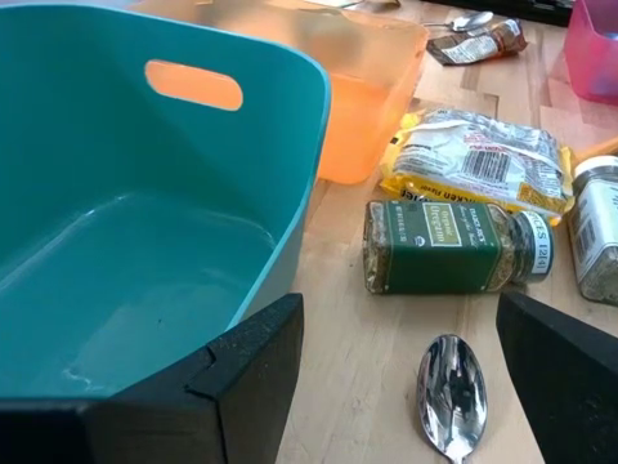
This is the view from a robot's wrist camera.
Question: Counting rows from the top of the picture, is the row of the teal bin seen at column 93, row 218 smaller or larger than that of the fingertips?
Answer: Smaller.

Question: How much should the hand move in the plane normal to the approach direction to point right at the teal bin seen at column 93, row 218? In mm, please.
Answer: Left by 190 mm, down by 27 mm.

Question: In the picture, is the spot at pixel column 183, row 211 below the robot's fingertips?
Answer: No.

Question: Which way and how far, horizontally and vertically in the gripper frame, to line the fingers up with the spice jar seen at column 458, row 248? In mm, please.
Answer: Right by 41 mm, down by 29 mm.

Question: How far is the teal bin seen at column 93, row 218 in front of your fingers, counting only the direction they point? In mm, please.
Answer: 162 mm.

